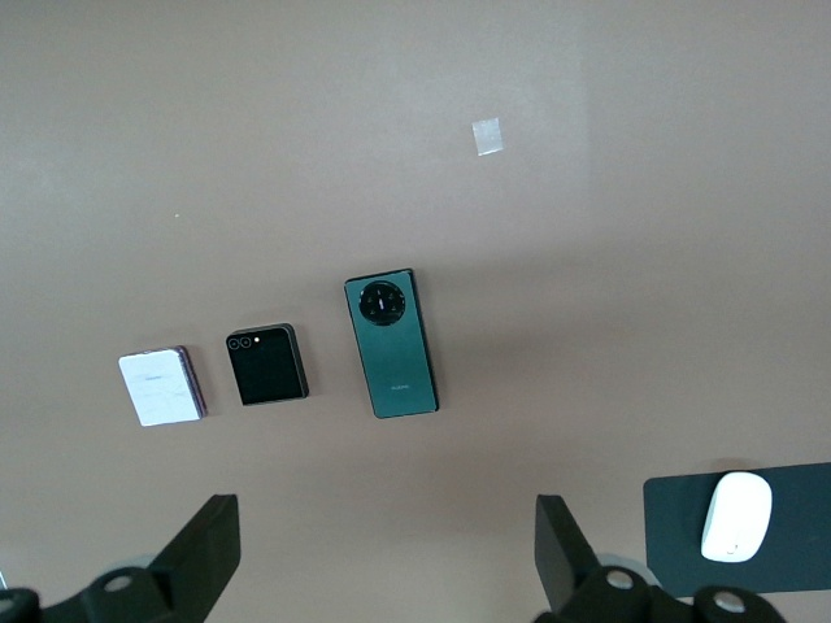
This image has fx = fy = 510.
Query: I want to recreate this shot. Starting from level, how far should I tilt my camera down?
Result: ~74°
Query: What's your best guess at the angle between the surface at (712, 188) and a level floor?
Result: ~0°
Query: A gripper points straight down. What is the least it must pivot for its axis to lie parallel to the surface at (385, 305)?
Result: ~88°
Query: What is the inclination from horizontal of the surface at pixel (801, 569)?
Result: ~1°
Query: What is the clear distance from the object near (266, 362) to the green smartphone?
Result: ~6.3 cm
